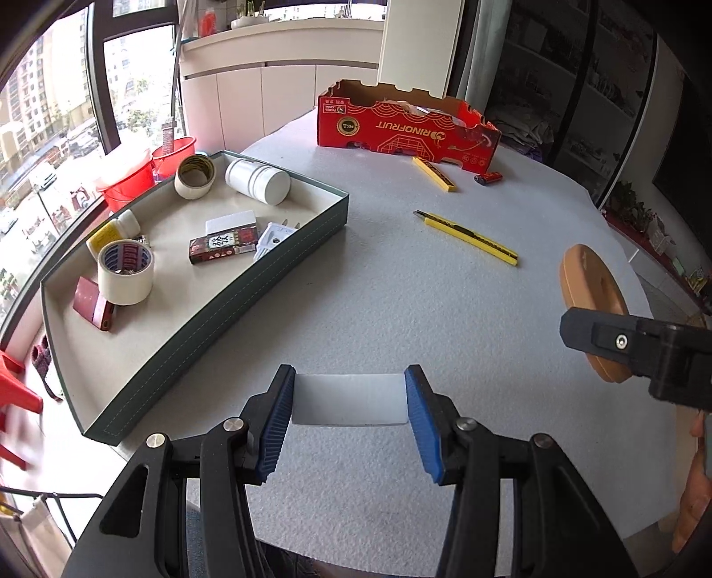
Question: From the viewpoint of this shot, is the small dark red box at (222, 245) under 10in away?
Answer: Yes.

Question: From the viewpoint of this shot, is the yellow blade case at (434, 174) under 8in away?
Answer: No.

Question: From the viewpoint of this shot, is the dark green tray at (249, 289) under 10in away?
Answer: Yes.

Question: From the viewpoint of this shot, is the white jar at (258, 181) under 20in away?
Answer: Yes.

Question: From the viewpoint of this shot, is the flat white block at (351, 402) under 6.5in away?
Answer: Yes.

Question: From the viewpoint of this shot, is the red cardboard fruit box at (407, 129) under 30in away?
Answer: Yes.

